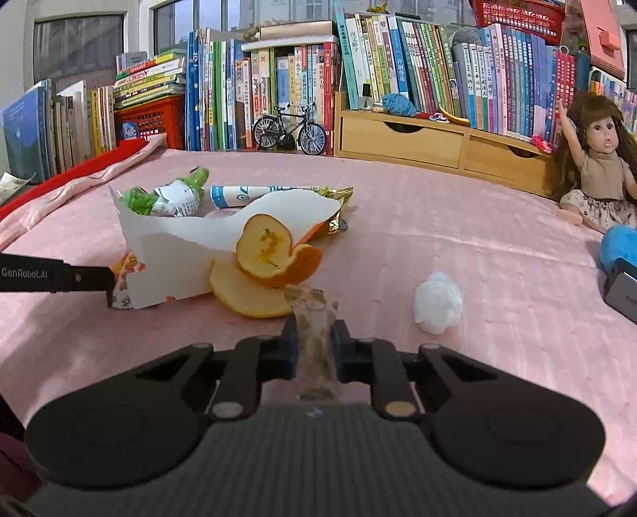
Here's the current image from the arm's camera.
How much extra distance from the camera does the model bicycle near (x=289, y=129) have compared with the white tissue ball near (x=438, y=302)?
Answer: 415 millimeters
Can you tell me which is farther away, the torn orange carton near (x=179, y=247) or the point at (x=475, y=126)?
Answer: the point at (x=475, y=126)
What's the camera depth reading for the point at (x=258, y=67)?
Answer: 542 millimeters
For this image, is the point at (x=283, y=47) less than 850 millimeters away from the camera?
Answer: yes
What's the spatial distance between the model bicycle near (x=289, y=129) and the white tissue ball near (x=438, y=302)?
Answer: 530 millimeters
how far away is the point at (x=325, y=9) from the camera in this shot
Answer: 636 millimeters
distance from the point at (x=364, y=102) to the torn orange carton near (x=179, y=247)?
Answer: 501 millimeters
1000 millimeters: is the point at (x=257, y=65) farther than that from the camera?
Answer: no
